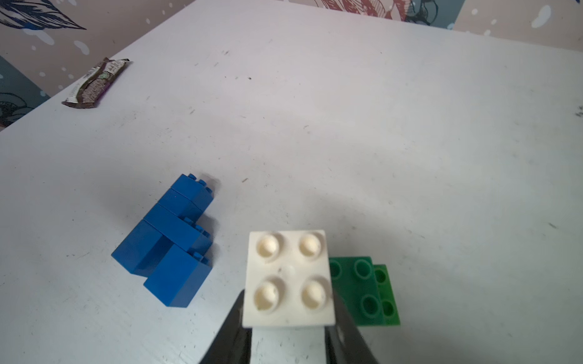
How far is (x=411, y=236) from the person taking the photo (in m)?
0.21

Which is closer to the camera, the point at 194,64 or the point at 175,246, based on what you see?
the point at 175,246

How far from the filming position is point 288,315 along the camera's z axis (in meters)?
0.07

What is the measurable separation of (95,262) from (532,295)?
42.1cm

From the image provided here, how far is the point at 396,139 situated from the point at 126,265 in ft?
1.06

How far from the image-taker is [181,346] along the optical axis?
18.4 centimetres

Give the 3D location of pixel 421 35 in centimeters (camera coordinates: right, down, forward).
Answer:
(23.4, -24.6, 38.2)

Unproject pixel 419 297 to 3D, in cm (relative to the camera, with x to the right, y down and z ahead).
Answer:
(11.3, 9.5, 18.8)

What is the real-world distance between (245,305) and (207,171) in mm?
227

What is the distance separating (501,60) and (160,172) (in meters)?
0.53

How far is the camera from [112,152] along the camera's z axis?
0.30m

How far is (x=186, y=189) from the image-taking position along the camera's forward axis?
22.5cm

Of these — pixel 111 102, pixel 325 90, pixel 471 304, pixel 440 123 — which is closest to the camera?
pixel 471 304

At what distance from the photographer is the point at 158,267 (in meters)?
0.19

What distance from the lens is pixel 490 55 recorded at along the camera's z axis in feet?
1.11

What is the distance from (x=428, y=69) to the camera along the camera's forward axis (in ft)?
1.10

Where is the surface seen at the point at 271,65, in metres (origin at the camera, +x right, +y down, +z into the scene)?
(-0.035, -0.193, 0.374)

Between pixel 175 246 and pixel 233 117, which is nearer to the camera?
pixel 175 246

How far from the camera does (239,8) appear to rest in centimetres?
49.9

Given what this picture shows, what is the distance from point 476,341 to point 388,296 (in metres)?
0.12

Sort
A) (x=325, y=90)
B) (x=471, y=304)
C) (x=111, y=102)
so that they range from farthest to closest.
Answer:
(x=111, y=102) > (x=325, y=90) > (x=471, y=304)

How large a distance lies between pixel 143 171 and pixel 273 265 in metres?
0.28

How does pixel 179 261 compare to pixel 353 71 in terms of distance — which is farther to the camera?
pixel 353 71
